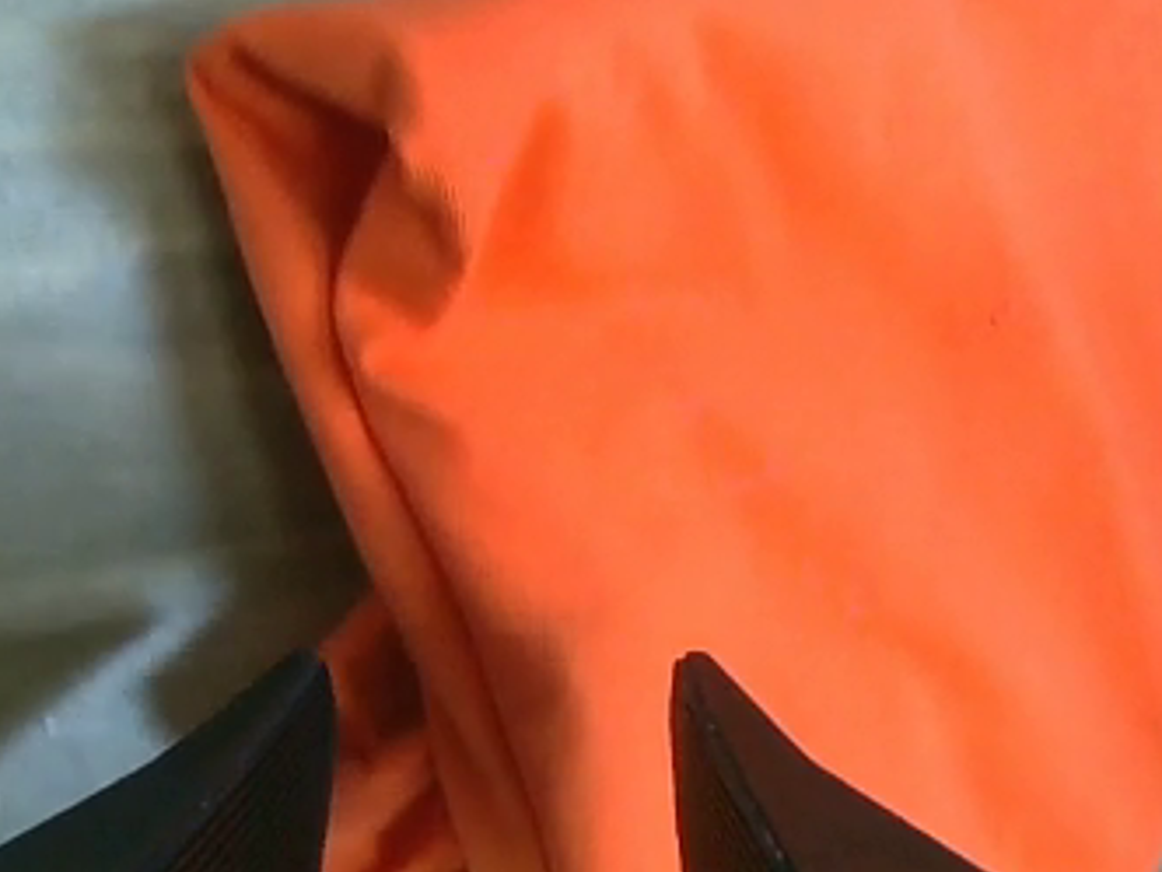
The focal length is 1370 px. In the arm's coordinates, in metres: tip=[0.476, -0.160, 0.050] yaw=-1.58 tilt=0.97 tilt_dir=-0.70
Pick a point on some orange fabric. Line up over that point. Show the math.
Orange fabric: at (771, 264)
Spot straight below the gripper: (446, 645)
Error right in the picture ≈ 0.056 m
Error up in the picture ≈ 0.042 m
Picture right, in the arm's axes = (cos(yaw), sin(yaw)) = (cos(-1.58), sin(-1.58)) = (-0.009, -1.000)
Picture up, in the arm's axes = (-sin(yaw), cos(yaw)) = (1.000, -0.009)
Move = error right × picture right + error up × picture up = 0.056 × (-0.009, -1.000) + 0.042 × (1.000, -0.009) = (0.041, -0.056) m
Target = tip + move = (0.476, -0.160) + (0.041, -0.056) = (0.517, -0.216) m
Distance to move = √(0.041² + (-0.056)²) = 0.069 m
Lined up before moving (within 0.02 m)? 0.069 ≥ 0.02, so no
